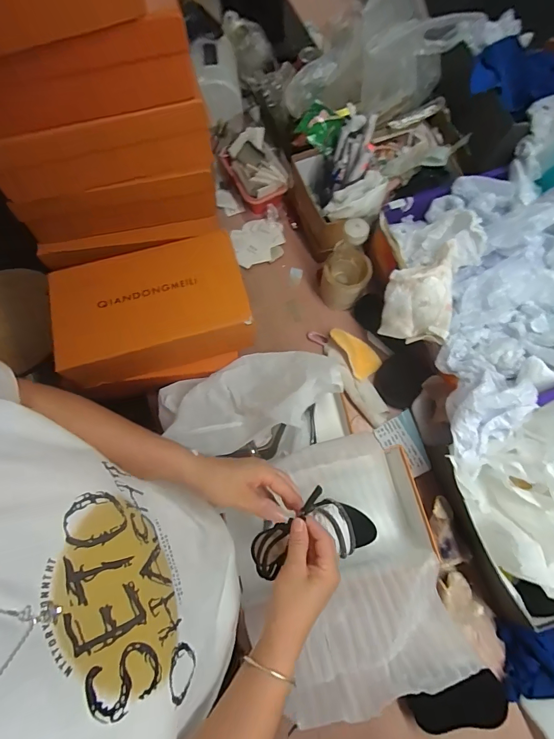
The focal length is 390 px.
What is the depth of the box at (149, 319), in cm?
63.0
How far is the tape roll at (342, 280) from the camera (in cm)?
74.8
